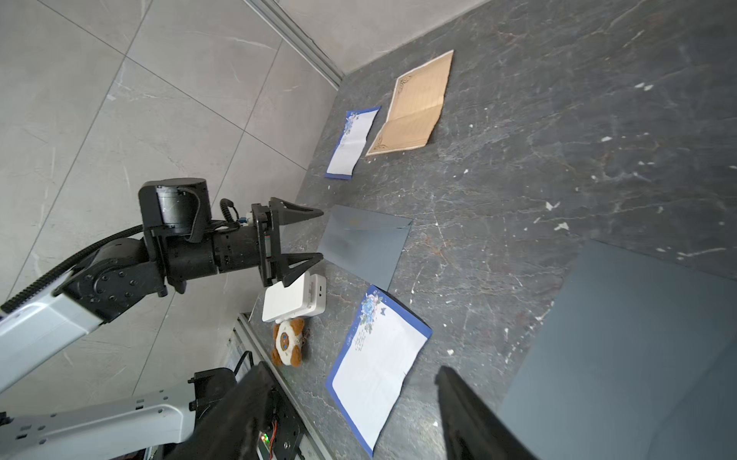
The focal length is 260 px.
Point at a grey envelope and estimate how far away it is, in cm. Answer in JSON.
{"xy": [364, 237], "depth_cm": 45.9}
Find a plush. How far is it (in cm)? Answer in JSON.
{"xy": [288, 331], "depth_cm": 47.0}
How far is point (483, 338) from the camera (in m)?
0.27
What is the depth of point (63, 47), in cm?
47.4
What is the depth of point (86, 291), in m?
0.26
